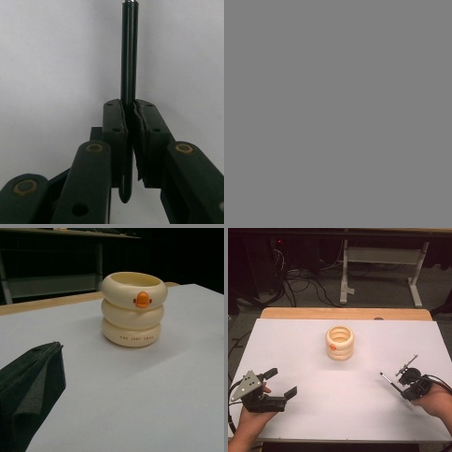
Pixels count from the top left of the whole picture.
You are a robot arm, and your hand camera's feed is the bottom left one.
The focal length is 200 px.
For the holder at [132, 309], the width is 96 mm.
